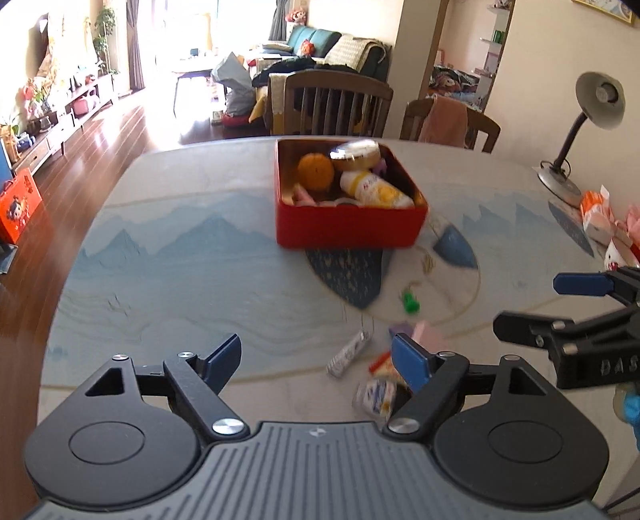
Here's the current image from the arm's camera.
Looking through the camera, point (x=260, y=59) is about 2097 millimetres away.
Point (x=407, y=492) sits 40 millimetres from the camera.
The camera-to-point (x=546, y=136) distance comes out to 786 millimetres.
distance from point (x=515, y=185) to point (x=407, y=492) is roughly 751 millimetres
